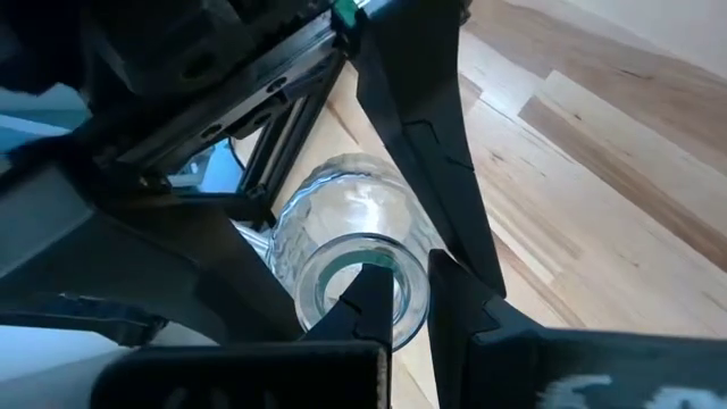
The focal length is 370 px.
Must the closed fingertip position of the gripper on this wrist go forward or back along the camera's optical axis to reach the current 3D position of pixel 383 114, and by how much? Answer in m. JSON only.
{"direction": "back", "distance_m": 0.021}

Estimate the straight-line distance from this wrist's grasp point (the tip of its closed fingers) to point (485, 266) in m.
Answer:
0.03

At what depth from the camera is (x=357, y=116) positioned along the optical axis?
444 millimetres

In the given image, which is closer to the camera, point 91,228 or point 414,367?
point 91,228

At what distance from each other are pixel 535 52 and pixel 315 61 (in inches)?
10.56

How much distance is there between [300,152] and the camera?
0.52 m

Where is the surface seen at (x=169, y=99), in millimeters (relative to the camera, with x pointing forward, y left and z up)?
(88, 48, 26)

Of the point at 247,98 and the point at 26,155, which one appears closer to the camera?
the point at 26,155

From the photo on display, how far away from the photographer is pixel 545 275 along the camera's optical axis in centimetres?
29.8

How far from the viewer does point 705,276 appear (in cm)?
23.2

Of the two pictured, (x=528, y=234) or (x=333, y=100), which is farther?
(x=333, y=100)

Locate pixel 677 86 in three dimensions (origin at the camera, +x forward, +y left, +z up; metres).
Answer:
(0.241, -0.202, 0.078)

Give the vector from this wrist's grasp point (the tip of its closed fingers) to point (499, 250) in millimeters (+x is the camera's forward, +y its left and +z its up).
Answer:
(216, -103, -21)

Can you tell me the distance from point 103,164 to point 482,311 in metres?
0.09

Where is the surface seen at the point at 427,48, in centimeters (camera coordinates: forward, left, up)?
(7.7, -1.2, 3.3)

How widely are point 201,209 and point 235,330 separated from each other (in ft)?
0.14

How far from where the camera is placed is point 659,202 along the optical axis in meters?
0.25

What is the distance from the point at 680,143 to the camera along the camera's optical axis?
239mm

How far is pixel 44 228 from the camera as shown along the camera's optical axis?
2.79 inches

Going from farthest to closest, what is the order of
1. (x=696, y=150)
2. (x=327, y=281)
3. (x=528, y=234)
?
(x=528, y=234) → (x=696, y=150) → (x=327, y=281)

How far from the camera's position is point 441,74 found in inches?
3.20

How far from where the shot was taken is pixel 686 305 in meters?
0.24

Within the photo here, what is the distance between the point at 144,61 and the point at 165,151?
1.13 inches

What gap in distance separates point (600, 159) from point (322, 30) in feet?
0.84

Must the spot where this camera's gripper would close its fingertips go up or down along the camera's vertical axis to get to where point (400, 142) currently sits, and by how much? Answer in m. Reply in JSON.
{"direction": "up", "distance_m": 0.033}

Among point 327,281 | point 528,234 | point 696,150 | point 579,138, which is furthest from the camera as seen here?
point 528,234
